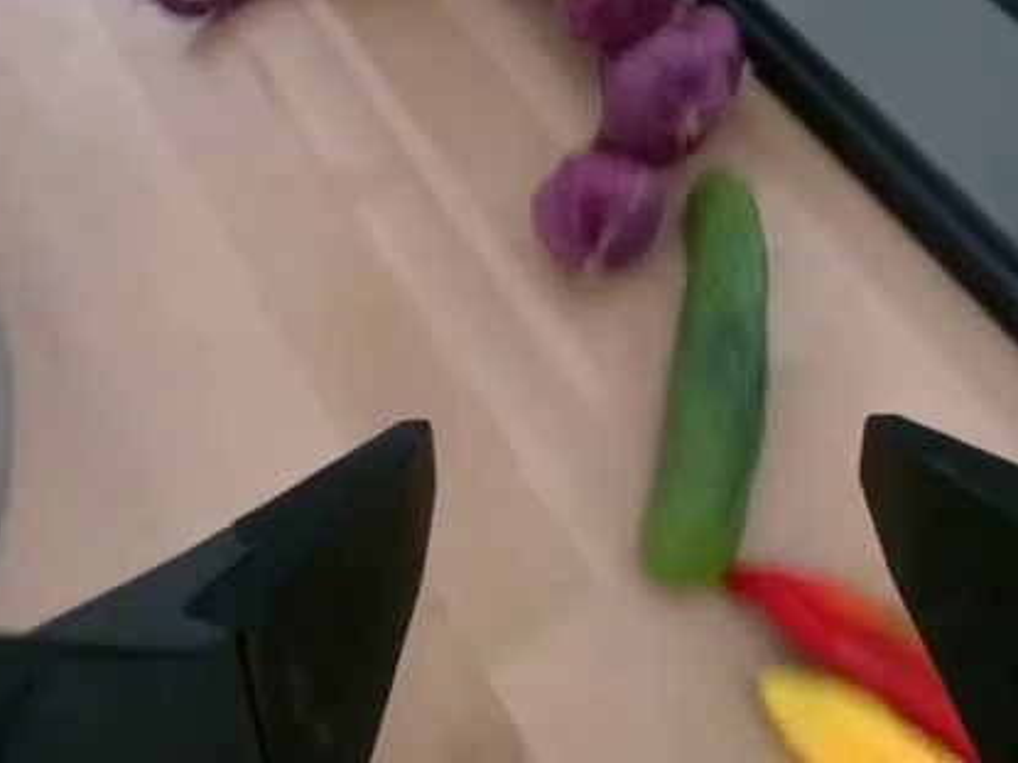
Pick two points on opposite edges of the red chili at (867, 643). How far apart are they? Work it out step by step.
True size ~ 2.5 cm
Edges: (845, 679), (888, 613)
Size in pixels = sqrt((888 - 845)**2 + (679 - 613)**2) = 79 px
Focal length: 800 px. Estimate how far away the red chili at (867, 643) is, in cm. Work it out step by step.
Depth = focal length * true size / size in pixels = 800 * 2.5 / 79 = 25.3 cm
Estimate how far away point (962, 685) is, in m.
0.09
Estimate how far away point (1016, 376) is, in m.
0.31
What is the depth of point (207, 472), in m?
0.28
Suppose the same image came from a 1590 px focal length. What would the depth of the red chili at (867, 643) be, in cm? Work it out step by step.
Depth = focal length * true size / size in pixels = 1590 * 2.5 / 79 = 50.3 cm
